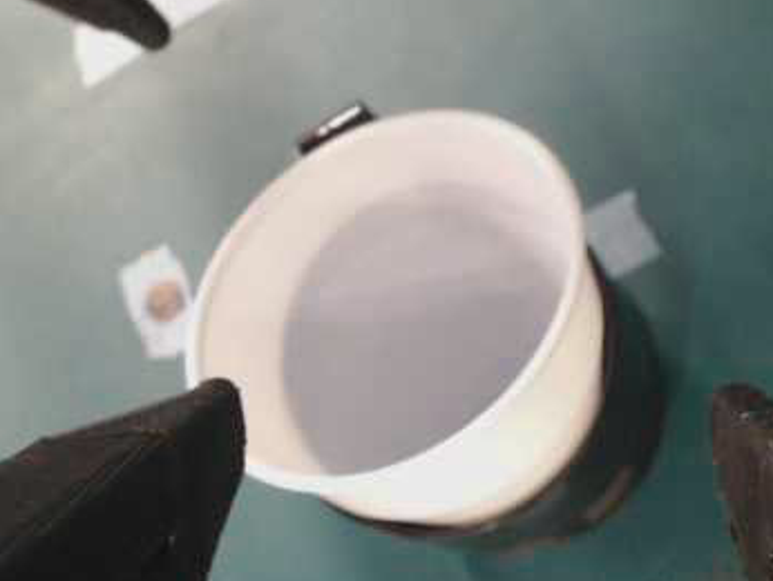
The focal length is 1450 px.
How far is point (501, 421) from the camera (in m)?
0.255
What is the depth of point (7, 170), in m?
0.403
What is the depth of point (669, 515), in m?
0.330
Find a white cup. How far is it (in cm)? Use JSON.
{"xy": [401, 300], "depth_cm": 28.3}
